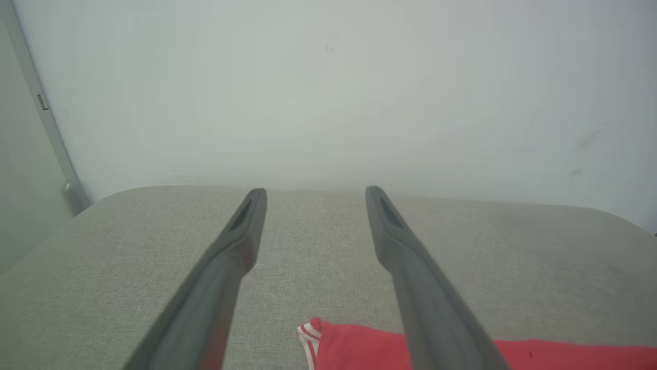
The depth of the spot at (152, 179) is 67.5 centimeters.
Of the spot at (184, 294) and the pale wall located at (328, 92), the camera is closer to the spot at (184, 294).
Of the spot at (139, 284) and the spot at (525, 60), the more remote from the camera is the spot at (525, 60).
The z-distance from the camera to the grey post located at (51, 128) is 58.8 centimeters.
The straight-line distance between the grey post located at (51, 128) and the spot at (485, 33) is 105.8 centimeters.
